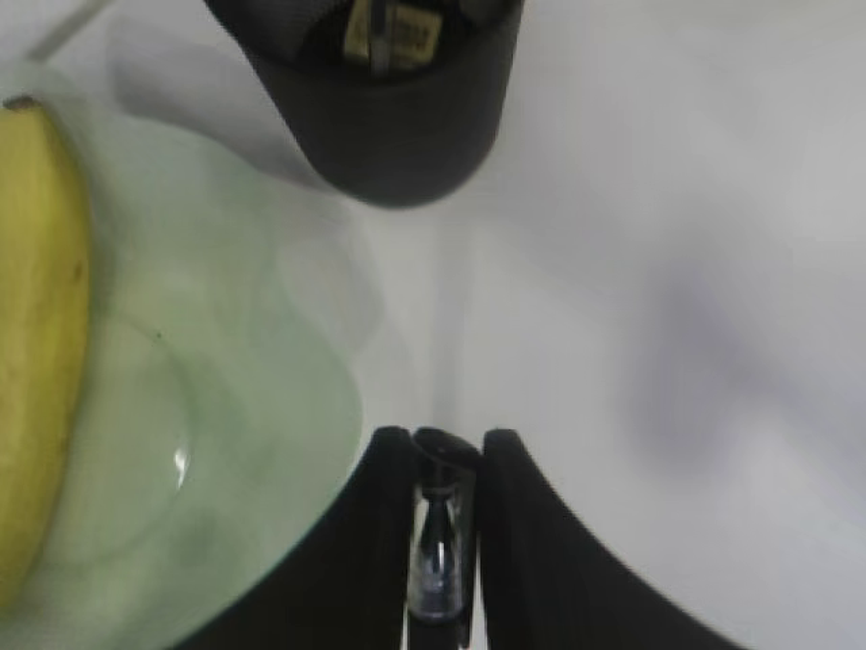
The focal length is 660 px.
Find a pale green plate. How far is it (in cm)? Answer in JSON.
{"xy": [218, 448], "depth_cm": 23.7}
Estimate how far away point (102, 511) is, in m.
0.23
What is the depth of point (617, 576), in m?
0.07
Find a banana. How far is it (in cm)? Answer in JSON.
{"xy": [34, 340], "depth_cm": 20.5}
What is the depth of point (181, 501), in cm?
23.5
